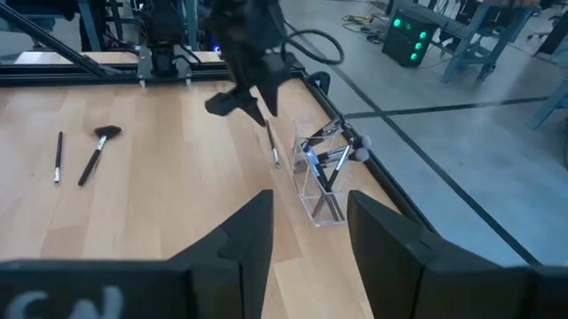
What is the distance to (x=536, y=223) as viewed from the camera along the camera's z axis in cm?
166.0

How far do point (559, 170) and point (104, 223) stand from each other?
9.388 feet

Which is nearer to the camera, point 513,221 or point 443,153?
point 513,221

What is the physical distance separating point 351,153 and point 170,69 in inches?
19.97

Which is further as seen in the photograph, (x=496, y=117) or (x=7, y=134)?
(x=496, y=117)

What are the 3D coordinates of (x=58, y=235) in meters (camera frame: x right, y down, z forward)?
(-0.294, 0.103, 0.369)

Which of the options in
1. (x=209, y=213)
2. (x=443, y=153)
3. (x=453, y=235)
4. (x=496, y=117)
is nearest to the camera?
(x=209, y=213)

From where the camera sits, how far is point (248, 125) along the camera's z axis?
0.609 m

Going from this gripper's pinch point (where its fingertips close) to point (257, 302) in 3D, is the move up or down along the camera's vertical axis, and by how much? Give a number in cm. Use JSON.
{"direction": "down", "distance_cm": 2.2}

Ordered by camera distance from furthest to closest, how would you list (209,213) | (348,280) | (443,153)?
(443,153), (209,213), (348,280)

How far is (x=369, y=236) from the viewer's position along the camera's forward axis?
0.082 meters

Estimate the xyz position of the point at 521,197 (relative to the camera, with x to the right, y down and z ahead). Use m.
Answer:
(1.540, 0.263, 1.825)

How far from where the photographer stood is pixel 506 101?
288.6cm

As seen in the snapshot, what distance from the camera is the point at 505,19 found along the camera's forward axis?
2878mm

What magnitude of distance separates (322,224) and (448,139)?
218.3 centimetres

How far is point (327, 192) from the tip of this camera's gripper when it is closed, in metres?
0.325

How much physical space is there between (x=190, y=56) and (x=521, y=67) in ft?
14.977

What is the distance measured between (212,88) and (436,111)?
2405 mm

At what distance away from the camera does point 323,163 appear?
451 millimetres

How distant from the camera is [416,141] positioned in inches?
84.59

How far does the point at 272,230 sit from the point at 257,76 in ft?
1.306

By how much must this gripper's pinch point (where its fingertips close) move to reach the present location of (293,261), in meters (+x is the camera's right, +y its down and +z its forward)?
(0.003, 0.123, 0.273)

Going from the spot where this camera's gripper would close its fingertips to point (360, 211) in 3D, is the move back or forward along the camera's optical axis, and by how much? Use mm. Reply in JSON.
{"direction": "back", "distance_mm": 21}

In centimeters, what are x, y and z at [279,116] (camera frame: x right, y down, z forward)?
(-0.9, -9.1, 65.2)

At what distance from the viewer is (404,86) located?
2.842m

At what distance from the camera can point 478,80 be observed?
321.3 cm

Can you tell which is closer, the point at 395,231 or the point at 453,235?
the point at 395,231
